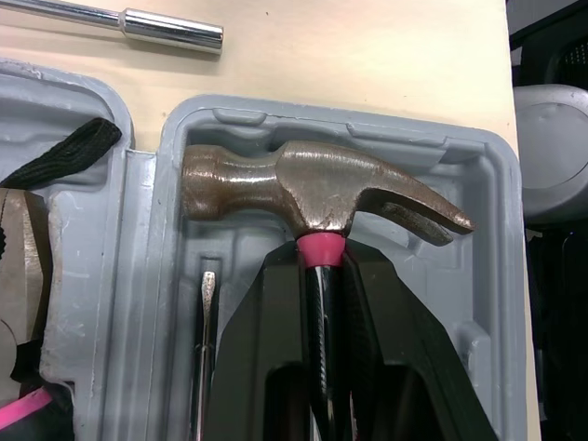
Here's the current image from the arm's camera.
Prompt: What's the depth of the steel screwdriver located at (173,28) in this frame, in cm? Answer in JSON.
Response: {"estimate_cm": 12.5}

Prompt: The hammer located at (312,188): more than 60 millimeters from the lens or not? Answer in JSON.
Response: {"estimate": true}

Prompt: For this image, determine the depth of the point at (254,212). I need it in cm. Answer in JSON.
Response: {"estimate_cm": 11.2}

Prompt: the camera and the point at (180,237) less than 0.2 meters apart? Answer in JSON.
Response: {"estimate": true}

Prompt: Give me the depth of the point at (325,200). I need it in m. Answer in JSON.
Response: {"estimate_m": 0.093}

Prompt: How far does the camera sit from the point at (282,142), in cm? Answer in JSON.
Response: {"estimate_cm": 12.0}

